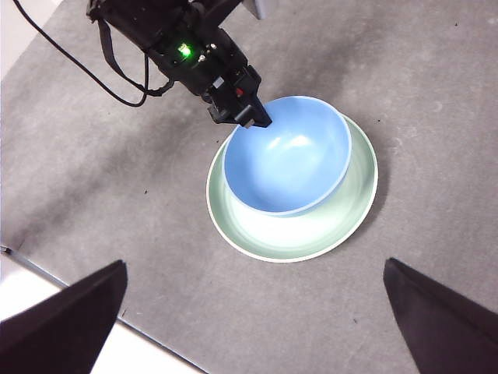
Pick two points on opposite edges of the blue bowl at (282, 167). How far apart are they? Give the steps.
Actual size ≈ 13.9 cm
Edges: (237, 197), (341, 115)
Size in pixels = √((341 - 237)² + (197 - 115)²) = 132 px
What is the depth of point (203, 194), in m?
0.46
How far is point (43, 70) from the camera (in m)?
0.69
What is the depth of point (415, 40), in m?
0.45
